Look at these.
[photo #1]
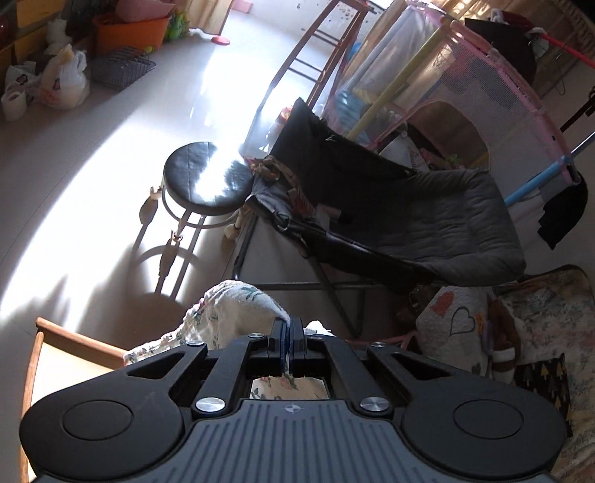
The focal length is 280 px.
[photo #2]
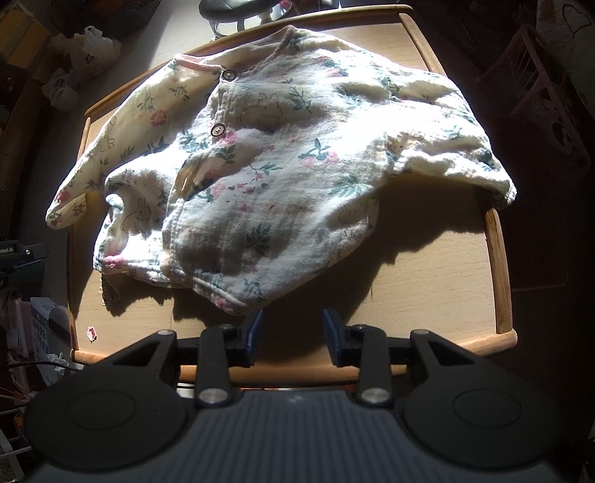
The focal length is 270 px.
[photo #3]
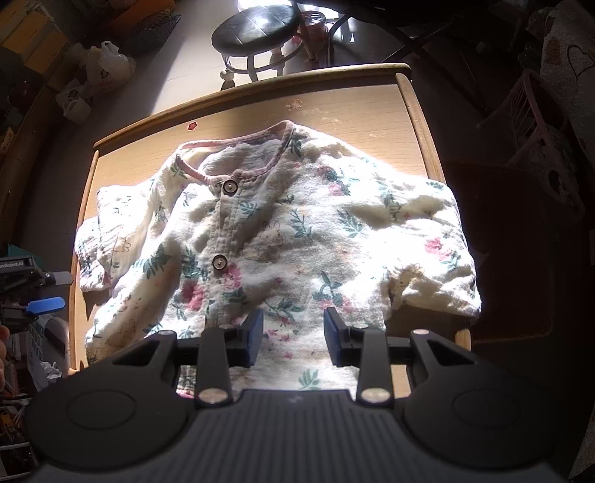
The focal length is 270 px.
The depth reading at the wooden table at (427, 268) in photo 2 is 19.9 cm.
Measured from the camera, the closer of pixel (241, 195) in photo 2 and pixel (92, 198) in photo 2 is pixel (241, 195) in photo 2.
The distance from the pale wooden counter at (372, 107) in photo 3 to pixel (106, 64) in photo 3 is 167.9 cm.
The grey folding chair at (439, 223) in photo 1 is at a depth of 87.0 cm.
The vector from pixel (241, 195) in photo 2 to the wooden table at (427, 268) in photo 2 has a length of 15.7 cm.
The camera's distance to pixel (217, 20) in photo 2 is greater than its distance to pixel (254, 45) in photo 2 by 38.7 cm.
